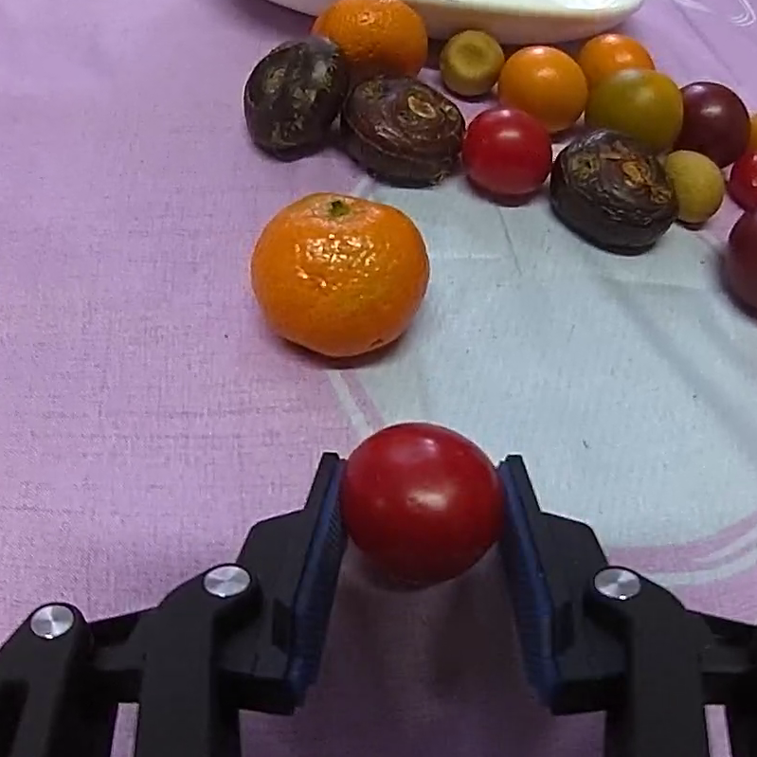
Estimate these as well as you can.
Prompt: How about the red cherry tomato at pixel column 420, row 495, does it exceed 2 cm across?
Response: Yes.

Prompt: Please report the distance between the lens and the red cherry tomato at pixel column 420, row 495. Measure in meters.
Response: 0.100

